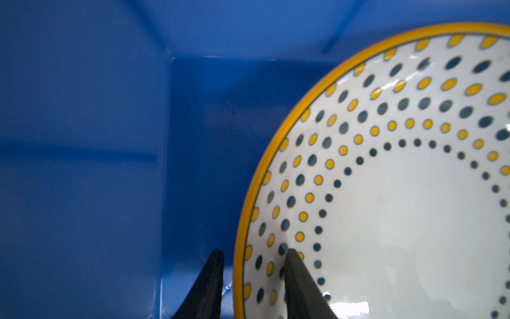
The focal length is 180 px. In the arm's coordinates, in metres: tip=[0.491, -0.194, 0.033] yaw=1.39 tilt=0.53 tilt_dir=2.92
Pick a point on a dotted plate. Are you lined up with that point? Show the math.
Dotted plate: at (379, 188)
Where the gripper would land: (251, 262)
Offset right in the image ≈ 0.074 m
Offset up in the image ≈ 0.036 m
Image right, in the arm's axes = (cos(yaw), sin(yaw)) = (cos(1.39), sin(1.39)) = (0.180, 0.984)
Image up, in the arm's axes = (-sin(yaw), cos(yaw)) = (-0.984, 0.180)
Move = offset right * image right + offset up * image up = 0.074 * (0.180, 0.984) + 0.036 * (-0.984, 0.180) = (-0.022, 0.079) m
New position = tip + move = (0.491, -0.194) + (-0.022, 0.079) = (0.469, -0.115) m
Distance to move = sqrt((-0.022)^2 + 0.079^2) = 0.082 m
Lined up (within 0.02 m)? 0.082 >= 0.02, so no
